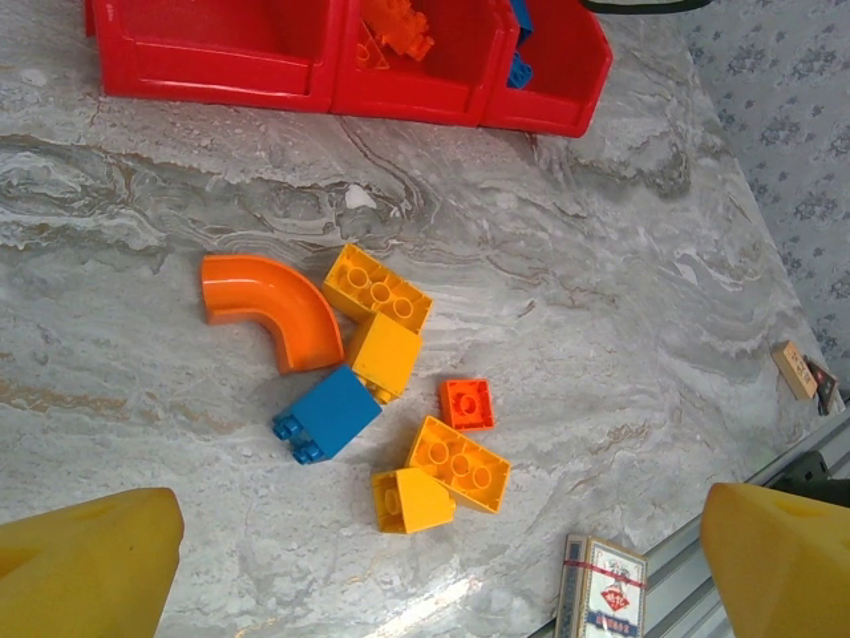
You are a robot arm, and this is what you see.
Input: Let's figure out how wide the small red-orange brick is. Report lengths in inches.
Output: 1.3 inches.
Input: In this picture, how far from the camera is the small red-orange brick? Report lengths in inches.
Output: 12.9 inches.
